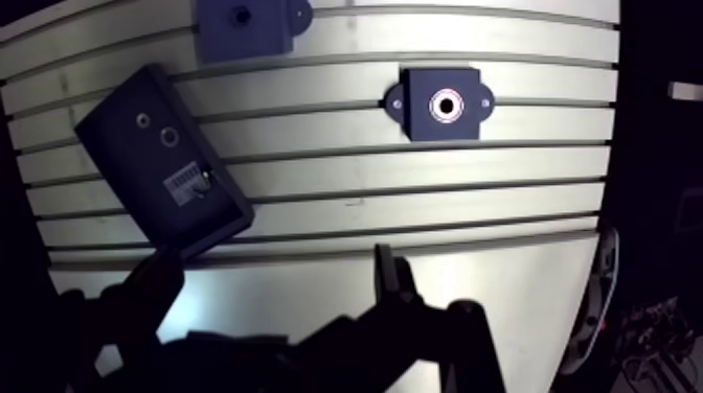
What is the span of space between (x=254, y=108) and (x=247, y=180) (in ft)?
0.27

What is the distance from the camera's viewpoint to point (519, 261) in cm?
48.7

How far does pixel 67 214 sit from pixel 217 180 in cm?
24.4

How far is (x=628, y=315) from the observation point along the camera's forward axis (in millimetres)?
1763

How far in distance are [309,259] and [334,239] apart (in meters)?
0.04

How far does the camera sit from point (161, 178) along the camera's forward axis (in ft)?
1.40

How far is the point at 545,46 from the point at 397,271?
1.229ft

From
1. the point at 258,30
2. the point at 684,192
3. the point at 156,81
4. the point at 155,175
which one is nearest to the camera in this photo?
the point at 258,30

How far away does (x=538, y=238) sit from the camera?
48.0 cm

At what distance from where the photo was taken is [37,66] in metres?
0.36

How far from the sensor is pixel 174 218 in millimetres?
450

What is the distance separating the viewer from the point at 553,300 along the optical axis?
51.6 centimetres

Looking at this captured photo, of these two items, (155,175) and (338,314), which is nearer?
(155,175)

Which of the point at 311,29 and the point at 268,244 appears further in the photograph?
the point at 268,244

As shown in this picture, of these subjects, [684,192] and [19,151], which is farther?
[684,192]

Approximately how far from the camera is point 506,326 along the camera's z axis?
531mm

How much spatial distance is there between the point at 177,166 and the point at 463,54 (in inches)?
13.31

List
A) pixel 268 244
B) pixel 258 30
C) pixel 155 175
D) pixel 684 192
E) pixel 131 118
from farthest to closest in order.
pixel 684 192
pixel 268 244
pixel 155 175
pixel 131 118
pixel 258 30

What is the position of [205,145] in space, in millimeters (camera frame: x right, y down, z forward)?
(-151, -66, 405)

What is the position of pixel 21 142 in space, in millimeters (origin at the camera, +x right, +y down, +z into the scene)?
(-438, -87, 402)

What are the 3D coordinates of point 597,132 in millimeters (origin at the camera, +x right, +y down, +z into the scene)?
(314, -94, 425)

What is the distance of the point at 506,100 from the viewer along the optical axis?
416mm

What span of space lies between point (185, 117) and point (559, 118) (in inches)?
16.54
